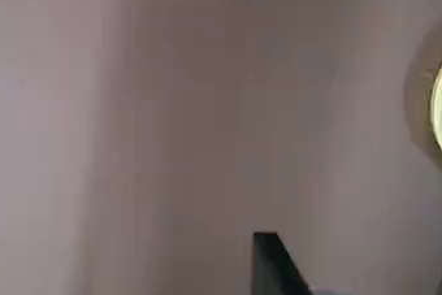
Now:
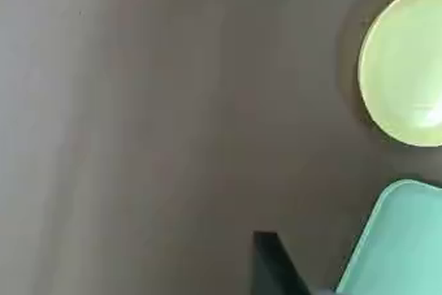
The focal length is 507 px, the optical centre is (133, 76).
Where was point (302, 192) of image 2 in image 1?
[383, 246]
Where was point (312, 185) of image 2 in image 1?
[394, 238]
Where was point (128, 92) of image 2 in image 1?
[196, 154]
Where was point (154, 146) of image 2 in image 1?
[225, 205]
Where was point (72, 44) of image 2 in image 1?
[139, 110]
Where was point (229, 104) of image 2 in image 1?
[299, 159]
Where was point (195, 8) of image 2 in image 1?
[257, 66]
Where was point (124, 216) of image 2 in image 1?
[200, 278]
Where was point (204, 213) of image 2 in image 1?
hidden
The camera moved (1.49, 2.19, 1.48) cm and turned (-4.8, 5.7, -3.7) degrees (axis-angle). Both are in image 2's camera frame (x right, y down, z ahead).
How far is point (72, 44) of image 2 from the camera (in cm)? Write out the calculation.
Match in image 1: (139, 110)
Lens distortion: small
Without the rotation = (139, 110) rotated by (4.8, -5.7, 3.7) degrees = (88, 66)
Shift in y = 66 - 44 = 22 px
Pixels from centre = 66 - 76 = -10 px
Depth = (focal length * move down - pixels from centre * move ahead) / shift = (507 * 2.19 - (-10) * 1.48) / 22 = (1110.33 - (-14.8)) / 22 = 1125.13 / 22 = 51.1 cm
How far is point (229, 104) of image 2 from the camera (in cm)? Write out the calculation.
Match in image 1: (299, 159)
Lens distortion: small
Without the rotation = (299, 159) rotated by (4.8, -5.7, 3.7) degrees = (239, 123)
Shift in y = 123 - 104 = 19 px
Pixels from centre = 123 - 76 = 47 px
Depth = (focal length * move down - pixels from centre * move ahead) / shift = (507 * 2.19 - 47 * 1.48) / 19 = (1110.33 - 69.56) / 19 = 1040.77 / 19 = 54.8 cm
